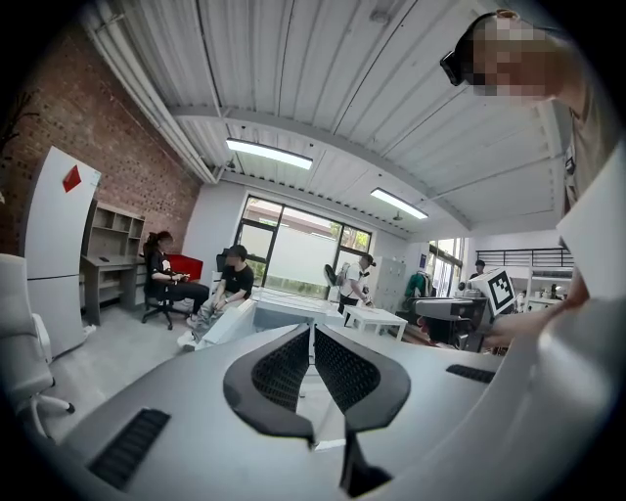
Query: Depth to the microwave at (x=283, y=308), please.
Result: about 0.65m
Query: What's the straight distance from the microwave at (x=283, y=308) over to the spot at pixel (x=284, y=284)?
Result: about 3.17m
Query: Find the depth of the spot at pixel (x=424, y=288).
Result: about 3.85m
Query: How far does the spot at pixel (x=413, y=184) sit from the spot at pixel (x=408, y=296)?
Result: about 3.62m
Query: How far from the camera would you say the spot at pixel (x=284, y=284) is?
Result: about 3.71m
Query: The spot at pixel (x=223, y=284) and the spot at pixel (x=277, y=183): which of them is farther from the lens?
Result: the spot at pixel (x=277, y=183)
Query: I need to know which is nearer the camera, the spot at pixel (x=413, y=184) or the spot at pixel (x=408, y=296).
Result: the spot at pixel (x=413, y=184)
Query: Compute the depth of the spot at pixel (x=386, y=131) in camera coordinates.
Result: about 1.35m
